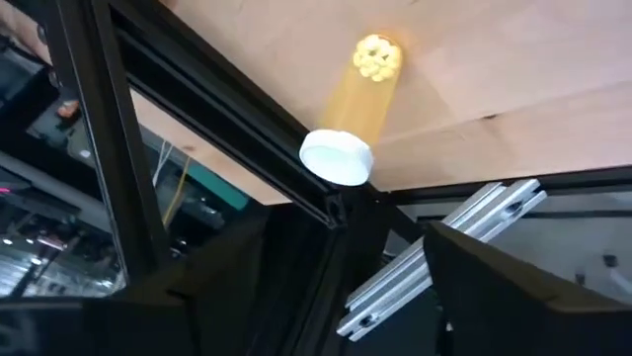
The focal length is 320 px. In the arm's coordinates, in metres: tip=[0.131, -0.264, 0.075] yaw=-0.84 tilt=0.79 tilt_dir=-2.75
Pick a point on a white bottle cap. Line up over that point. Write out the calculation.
White bottle cap: at (334, 153)
Going straight down, the gripper lands at: (376, 143)
Error right in the picture: about -0.014 m
Error up in the picture: about 0.006 m (measured in the arm's xy plane; from this camera angle, the point appears below the landing spot)
Picture right, in the arm's axes = (cos(yaw), sin(yaw)) = (cos(-0.84), sin(-0.84)) = (0.667, -0.745)
Picture up, in the arm's axes = (-sin(yaw), cos(yaw)) = (0.745, 0.667)
Move = error right * picture right + error up * picture up = -0.014 * (0.667, -0.745) + 0.006 * (0.745, 0.667) = (-0.005, 0.014) m
Target = tip + move = (0.131, -0.264) + (-0.005, 0.014) = (0.126, -0.250) m
Length of the move = sqrt((-0.005)^2 + 0.014^2) = 0.015 m
Lined up already (within 0.02 m)? 0.015 < 0.02, so yes
